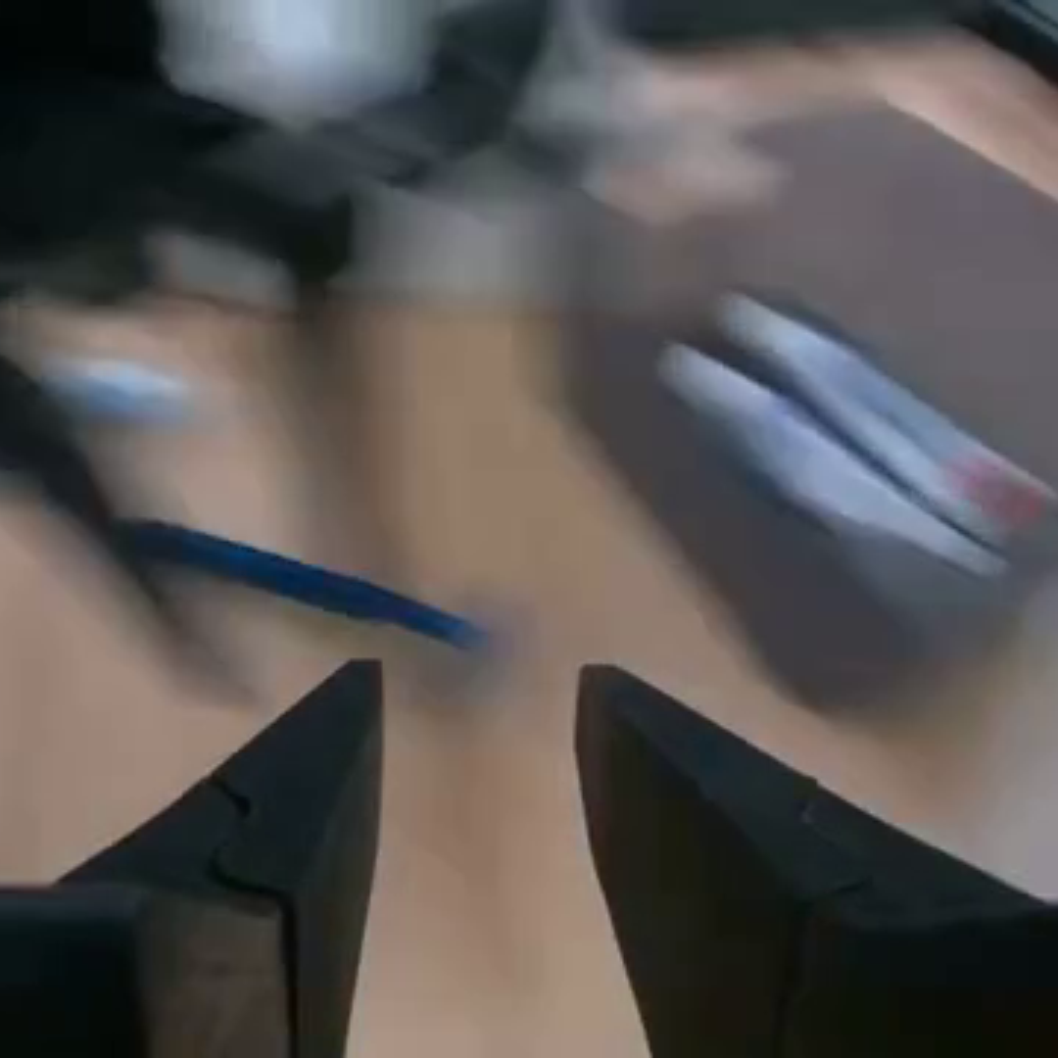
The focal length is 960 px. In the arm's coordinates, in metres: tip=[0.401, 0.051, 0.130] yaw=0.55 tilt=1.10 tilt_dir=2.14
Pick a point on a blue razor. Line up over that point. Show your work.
Blue razor: pixel (304, 583)
Going straight down, the gripper lands at: (479, 1044)
Gap right in the image: about -0.049 m
Gap up in the image: about 0.124 m
Image right, in the arm's axes = (cos(yaw), sin(yaw)) = (cos(0.55), sin(0.55)) = (0.853, 0.523)
Image up, in the arm's axes = (-sin(yaw), cos(yaw)) = (-0.523, 0.853)
Move = gap right * image right + gap up * image up = -0.049 * (0.853, 0.523) + 0.124 * (-0.523, 0.853) = (-0.107, 0.080) m
Goal = tip + move = (0.401, 0.051) + (-0.107, 0.080) = (0.294, 0.131) m
Length of the move = sqrt((-0.107)^2 + 0.080^2) = 0.134 m
Lined up before the move (within 0.02 m)? 0.134 >= 0.02, so no
